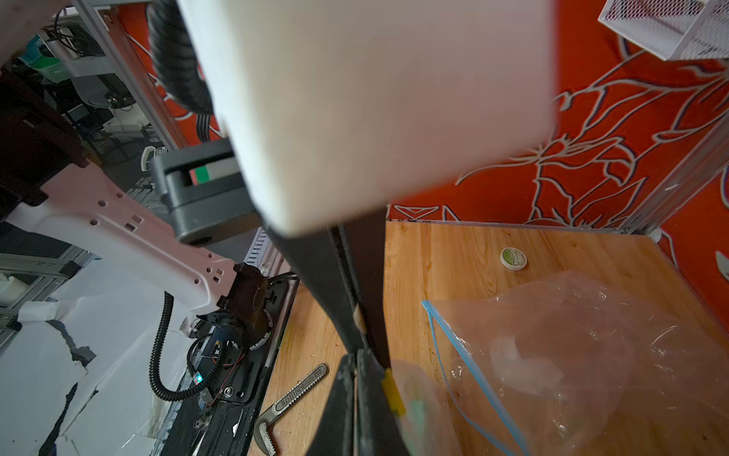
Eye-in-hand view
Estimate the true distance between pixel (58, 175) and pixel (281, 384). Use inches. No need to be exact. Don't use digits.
fourteen inches
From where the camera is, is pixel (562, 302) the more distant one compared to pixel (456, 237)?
no
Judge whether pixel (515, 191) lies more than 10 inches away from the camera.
yes
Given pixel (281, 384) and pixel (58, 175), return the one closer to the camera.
pixel (58, 175)
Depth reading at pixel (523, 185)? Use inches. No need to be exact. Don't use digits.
twenty-two inches
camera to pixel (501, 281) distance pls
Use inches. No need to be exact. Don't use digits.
nineteen inches
